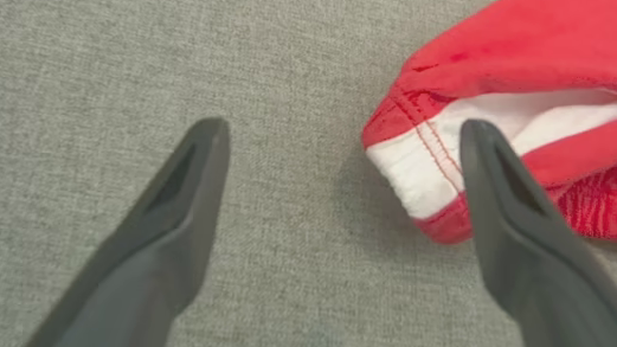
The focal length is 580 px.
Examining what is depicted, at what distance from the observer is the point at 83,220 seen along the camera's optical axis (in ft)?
0.501

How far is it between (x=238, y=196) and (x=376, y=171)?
0.151ft

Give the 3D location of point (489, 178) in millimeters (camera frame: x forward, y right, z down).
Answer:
(87, 28, 1)

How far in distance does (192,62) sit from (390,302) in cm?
9.5

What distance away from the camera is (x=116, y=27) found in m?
0.179

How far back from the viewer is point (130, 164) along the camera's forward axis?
162mm

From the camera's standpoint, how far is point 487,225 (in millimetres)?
86

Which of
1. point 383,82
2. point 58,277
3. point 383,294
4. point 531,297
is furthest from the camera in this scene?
point 383,82

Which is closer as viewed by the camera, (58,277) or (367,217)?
(58,277)

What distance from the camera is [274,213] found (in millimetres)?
170

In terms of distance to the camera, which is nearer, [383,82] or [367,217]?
[367,217]

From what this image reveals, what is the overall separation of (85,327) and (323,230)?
0.356 feet

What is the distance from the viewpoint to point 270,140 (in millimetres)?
179

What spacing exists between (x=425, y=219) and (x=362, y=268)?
0.094ft

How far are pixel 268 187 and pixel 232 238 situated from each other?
1.9 centimetres

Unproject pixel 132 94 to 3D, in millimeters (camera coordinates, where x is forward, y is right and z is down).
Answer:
(171, -52, -24)

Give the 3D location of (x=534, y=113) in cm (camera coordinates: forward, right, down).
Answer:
(17.0, 6.8, -1.8)

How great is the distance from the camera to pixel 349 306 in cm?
16.7

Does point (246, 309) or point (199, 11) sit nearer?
point (246, 309)

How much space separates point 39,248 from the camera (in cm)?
14.7

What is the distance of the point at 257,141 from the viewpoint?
0.177m

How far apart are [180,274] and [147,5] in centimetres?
12.9

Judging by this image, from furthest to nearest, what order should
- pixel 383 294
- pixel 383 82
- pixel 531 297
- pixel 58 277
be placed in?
pixel 383 82 > pixel 383 294 > pixel 58 277 > pixel 531 297
